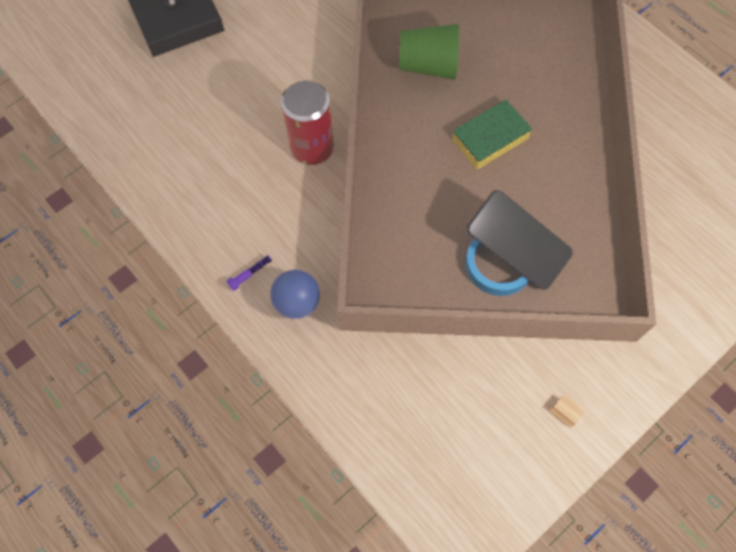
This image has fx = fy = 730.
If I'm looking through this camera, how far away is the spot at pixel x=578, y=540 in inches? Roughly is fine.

About 70 inches.

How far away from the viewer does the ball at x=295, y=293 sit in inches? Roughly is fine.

About 37 inches.

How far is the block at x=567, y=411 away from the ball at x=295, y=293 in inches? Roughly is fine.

About 15 inches.

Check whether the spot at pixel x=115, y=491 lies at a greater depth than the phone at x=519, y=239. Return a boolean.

True

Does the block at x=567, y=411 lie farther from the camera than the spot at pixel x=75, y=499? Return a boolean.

False

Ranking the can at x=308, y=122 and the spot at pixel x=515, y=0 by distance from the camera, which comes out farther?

The spot at pixel x=515, y=0.

